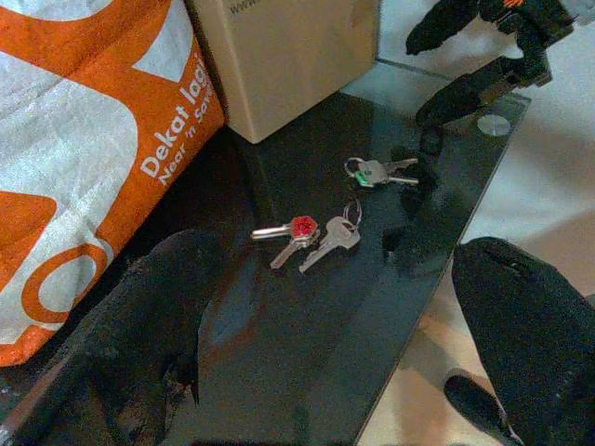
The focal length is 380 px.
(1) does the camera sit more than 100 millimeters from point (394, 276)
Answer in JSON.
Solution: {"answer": true}
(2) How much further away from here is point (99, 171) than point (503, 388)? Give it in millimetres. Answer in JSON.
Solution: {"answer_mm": 159}
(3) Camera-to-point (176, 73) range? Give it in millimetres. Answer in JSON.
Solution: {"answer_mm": 266}
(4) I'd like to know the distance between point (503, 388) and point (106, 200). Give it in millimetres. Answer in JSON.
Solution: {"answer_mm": 247}
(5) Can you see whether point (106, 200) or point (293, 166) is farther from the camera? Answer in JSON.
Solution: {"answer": "point (293, 166)"}
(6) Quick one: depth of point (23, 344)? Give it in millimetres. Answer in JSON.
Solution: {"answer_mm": 244}
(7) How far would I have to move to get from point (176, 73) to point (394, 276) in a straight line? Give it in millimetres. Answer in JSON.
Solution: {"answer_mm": 211}
